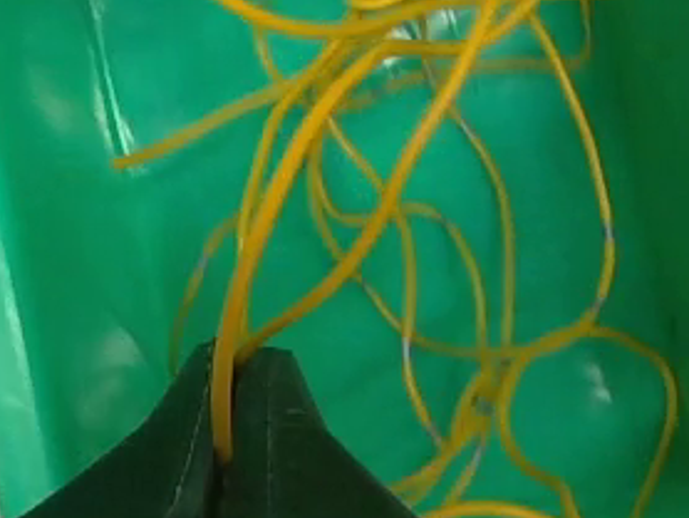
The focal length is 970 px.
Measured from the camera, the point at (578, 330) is 195 millimeters away.
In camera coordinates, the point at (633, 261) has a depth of 194 millimeters.
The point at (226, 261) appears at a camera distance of 193 millimeters.
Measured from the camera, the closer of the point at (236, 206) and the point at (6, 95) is the point at (6, 95).
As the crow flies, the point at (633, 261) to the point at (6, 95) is 124 millimeters.
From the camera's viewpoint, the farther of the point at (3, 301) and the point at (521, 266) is the point at (521, 266).
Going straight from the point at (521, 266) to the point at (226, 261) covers 59 millimeters.
